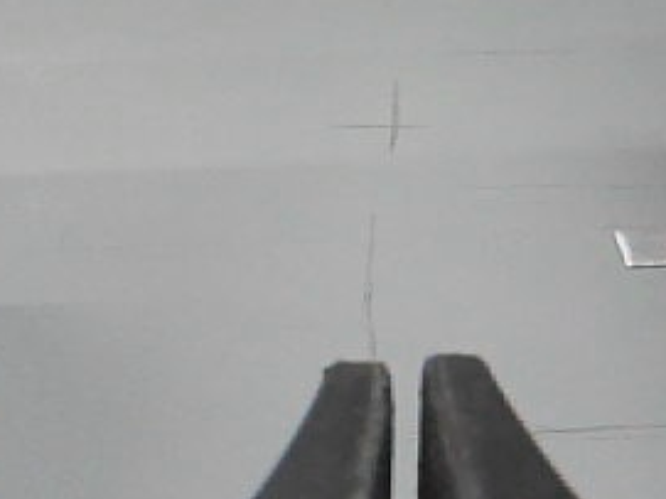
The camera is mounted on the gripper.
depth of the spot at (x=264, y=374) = 1.8 meters.
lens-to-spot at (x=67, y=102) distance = 2.7 meters.
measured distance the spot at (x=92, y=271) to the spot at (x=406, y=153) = 0.7 meters.
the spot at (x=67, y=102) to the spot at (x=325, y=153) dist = 0.7 meters.
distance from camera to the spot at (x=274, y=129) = 2.5 meters.
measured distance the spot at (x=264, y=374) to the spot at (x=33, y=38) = 1.6 meters.
